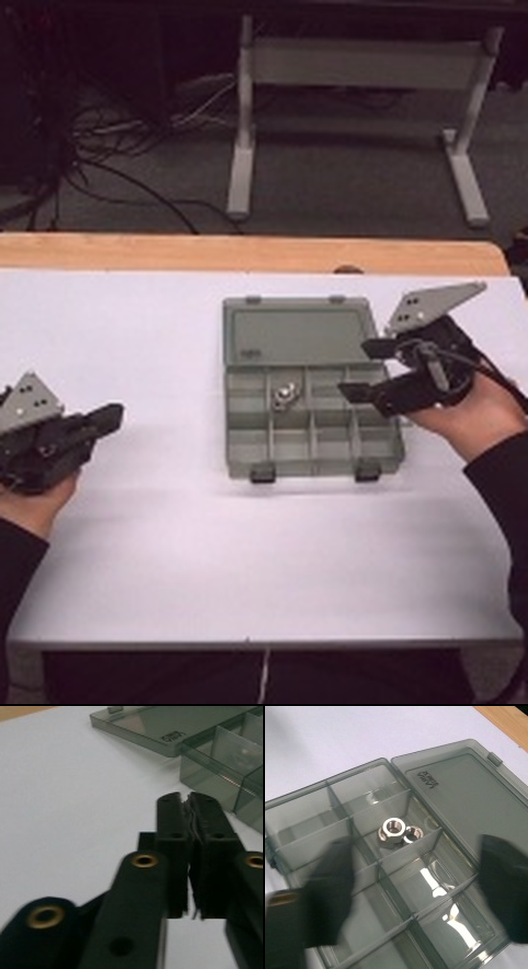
How far does the camera sit from the spot at pixel (230, 897)? Tell me briefly.
It's roughly 0.077 m from the lens.

How far does the camera sit from the spot at pixel (243, 940)? Tell me briefly.
It's roughly 0.070 m from the lens.

How far does the camera sit from the spot at pixel (192, 845)? Tell me briefly.
It's roughly 0.088 m from the lens.

How far does the camera sit from the spot at pixel (77, 849)? Tell me briefly.
It's roughly 0.211 m from the lens.

How far does the camera sit from the spot at pixel (249, 842)? Tell me briefly.
It's roughly 0.212 m from the lens.

How far does the camera sit from the spot at pixel (234, 787)? Tell me briefly.
It's roughly 0.212 m from the lens.

Is the separation between the spot at pixel (90, 908) and the camera under 0.03 m? (Y/N)
N.

